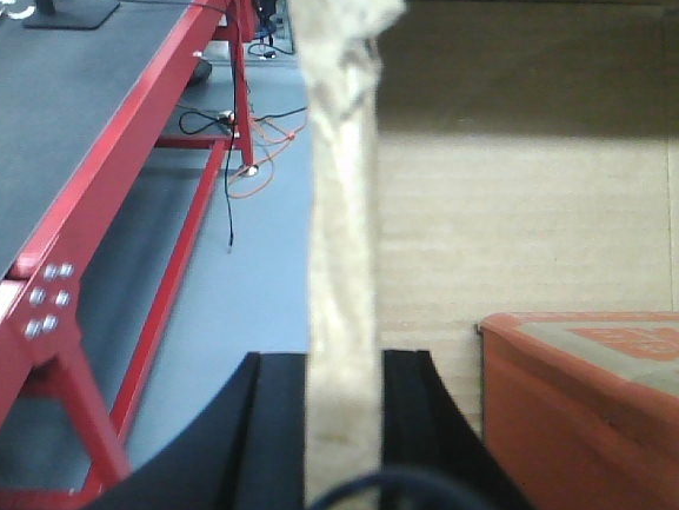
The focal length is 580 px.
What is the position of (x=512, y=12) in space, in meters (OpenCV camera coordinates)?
(0.081, -0.114, 0.270)

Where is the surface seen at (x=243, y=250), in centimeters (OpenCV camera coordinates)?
(-20.4, -1.0, 122.5)

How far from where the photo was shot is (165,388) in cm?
108.2

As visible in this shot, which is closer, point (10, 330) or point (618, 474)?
point (618, 474)

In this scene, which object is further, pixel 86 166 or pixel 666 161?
pixel 86 166

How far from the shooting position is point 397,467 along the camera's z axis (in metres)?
0.083

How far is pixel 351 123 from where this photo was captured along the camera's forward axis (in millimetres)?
82

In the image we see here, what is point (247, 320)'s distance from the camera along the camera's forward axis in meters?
1.124

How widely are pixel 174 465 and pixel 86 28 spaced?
4.124 ft

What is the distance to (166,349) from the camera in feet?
3.595

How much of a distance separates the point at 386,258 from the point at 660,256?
129mm

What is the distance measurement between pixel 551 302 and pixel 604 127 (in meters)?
0.085

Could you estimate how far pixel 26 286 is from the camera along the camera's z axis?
28.18 inches

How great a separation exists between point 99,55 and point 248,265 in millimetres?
508

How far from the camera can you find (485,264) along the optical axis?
0.882ft

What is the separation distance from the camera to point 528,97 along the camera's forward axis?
269 mm

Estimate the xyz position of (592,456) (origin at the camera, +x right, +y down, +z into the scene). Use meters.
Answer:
(0.087, 0.069, 0.209)

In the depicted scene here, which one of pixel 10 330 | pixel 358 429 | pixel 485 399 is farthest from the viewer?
pixel 10 330

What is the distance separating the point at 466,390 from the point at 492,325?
0.117 ft

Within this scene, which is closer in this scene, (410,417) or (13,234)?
(410,417)

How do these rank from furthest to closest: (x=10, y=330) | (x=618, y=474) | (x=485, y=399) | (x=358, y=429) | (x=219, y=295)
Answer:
(x=219, y=295)
(x=10, y=330)
(x=485, y=399)
(x=618, y=474)
(x=358, y=429)

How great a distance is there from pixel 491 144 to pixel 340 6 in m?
0.200

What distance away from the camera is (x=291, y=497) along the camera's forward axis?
7.7cm
